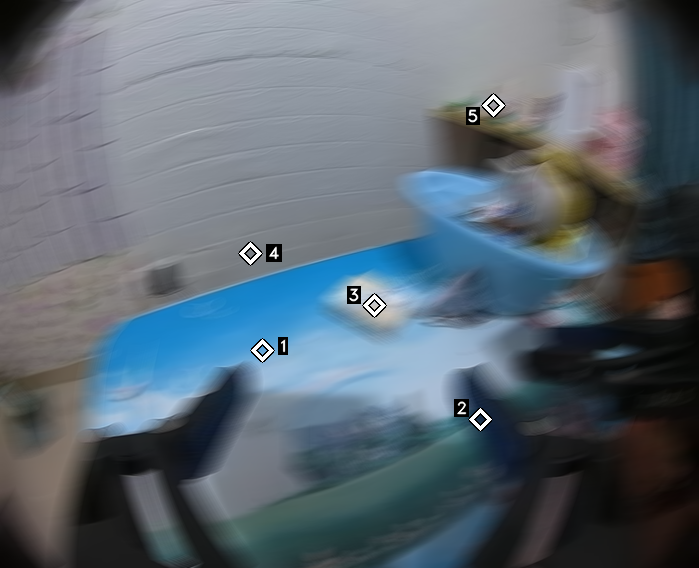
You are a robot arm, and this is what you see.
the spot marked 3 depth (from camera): 23 centimeters
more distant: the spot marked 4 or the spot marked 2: the spot marked 4
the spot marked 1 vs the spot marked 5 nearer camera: the spot marked 1
